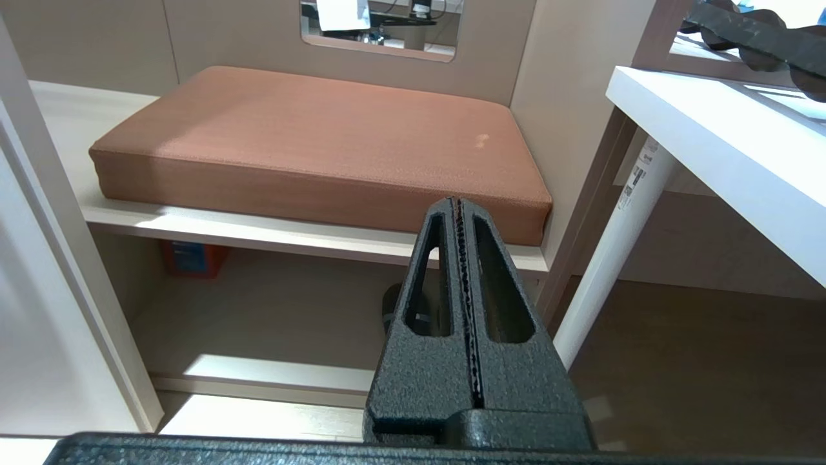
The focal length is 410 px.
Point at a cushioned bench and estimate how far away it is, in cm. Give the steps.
Location: (310, 138)
Edge pixels: (116, 126), (540, 175)
Apparent size = sqrt((540 - 116)^2 + (175 - 126)^2) = 427 px
Actual size ≈ 65.2 cm
Depth = focal length * actual size / apparent size = 410 * 65.2 / 427 = 62.6 cm
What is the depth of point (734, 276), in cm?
130.0
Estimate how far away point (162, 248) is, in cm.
90.2
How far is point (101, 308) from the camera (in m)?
0.570
